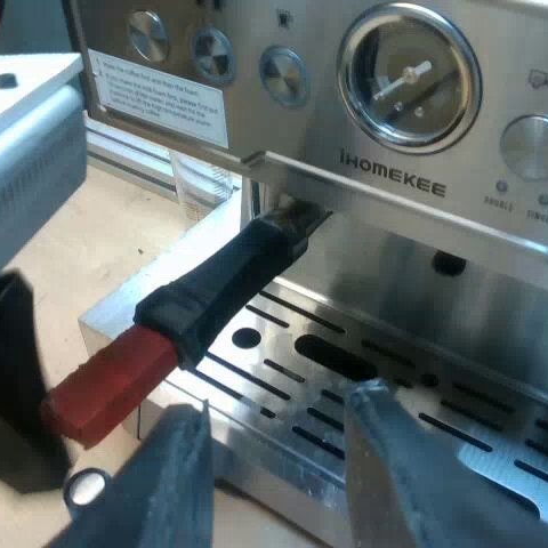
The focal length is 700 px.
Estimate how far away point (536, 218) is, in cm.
21.2
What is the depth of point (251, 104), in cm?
25.4
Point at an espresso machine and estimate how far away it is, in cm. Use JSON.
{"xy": [445, 125], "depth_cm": 21.2}
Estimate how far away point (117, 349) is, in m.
0.25
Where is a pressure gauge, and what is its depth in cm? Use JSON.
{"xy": [409, 79], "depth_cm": 21.1}
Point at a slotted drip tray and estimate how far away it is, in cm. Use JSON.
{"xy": [280, 368], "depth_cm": 42.4}
